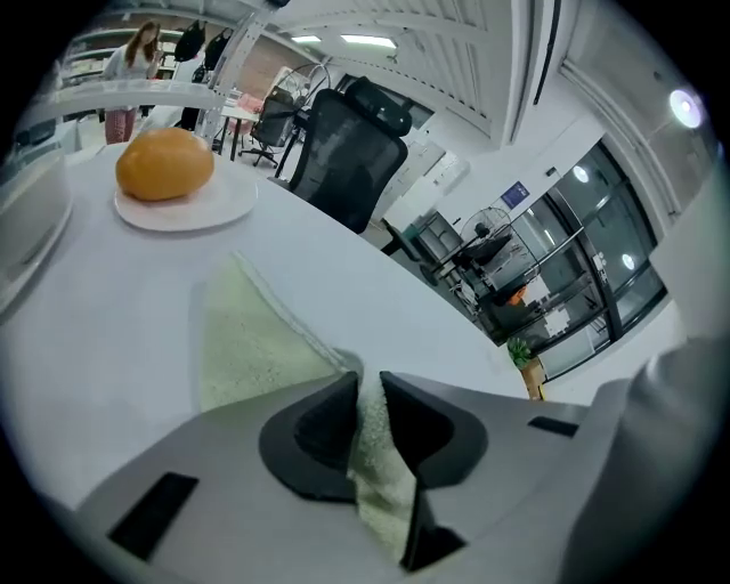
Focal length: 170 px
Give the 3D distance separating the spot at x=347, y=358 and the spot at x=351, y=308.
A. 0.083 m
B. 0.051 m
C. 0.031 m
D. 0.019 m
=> B
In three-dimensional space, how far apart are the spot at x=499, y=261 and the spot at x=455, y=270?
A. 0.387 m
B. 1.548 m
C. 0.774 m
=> C
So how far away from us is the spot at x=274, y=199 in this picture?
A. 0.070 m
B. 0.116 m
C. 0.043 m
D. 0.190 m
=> D
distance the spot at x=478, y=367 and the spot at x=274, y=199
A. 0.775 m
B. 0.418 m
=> B
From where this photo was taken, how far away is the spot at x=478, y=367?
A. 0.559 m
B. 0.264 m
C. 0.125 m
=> B
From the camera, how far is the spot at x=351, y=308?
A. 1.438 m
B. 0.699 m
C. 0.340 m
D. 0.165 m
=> D
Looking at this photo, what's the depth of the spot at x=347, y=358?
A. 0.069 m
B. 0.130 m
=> B
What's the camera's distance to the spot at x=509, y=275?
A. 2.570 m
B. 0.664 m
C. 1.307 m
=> A
